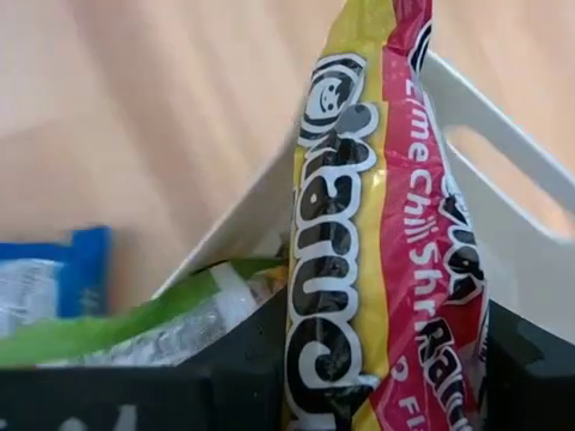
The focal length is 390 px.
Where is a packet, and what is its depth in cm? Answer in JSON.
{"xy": [387, 297], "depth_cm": 6.5}
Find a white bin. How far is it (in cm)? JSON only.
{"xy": [569, 297], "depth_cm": 19.7}
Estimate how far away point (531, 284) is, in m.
0.196
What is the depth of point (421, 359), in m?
0.065
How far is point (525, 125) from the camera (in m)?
0.196
